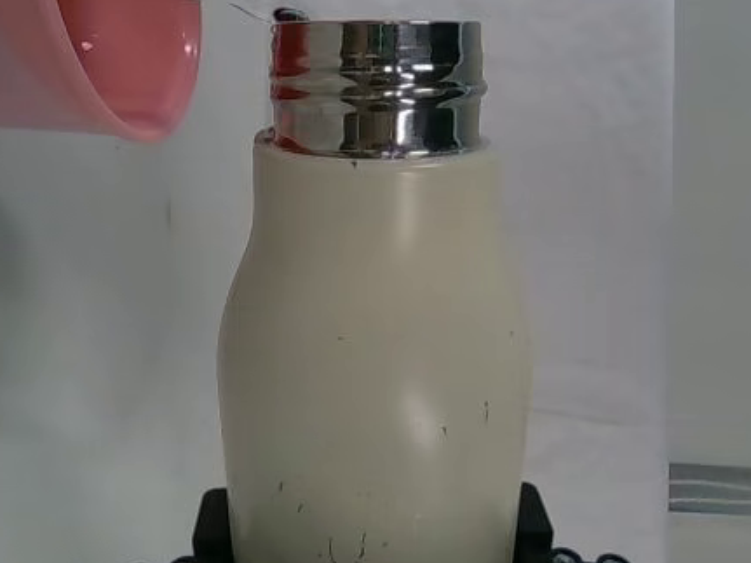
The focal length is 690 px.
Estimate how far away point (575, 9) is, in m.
0.52
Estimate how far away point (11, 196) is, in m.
0.23
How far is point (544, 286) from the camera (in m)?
0.52
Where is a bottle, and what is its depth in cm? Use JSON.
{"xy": [375, 370], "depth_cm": 12.8}
